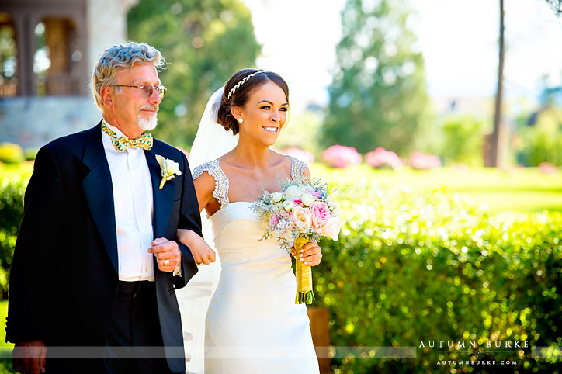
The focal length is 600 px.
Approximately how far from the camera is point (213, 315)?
3629 mm

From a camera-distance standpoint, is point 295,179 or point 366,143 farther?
point 366,143

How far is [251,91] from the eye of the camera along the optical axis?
12.2 feet

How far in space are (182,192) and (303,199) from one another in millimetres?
721

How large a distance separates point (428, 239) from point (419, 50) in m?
27.5

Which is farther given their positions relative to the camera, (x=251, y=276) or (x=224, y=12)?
(x=224, y=12)

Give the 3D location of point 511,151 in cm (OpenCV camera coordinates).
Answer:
(1514, -232, 3982)

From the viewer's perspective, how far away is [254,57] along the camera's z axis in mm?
28286

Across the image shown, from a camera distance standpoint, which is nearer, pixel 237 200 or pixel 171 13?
pixel 237 200

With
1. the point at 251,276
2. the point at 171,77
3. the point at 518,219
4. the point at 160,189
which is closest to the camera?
the point at 160,189

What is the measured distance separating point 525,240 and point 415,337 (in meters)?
1.24

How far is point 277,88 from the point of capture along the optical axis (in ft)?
12.2

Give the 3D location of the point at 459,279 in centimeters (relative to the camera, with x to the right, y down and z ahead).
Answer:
(147, 77, 501)

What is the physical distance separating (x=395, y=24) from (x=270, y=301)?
96.3 ft

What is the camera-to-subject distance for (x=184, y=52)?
92.5 ft

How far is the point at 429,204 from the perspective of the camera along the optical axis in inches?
298

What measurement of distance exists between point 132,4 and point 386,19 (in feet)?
42.8

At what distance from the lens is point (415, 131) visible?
30905 mm

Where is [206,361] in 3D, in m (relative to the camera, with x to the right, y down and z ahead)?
(-0.45, 1.05, 3.63)

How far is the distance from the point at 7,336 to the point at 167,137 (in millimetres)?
25826

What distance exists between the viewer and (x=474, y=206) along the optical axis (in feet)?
23.7

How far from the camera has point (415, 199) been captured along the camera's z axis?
26.9 feet

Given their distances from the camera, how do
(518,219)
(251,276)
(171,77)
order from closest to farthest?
(251,276) < (518,219) < (171,77)
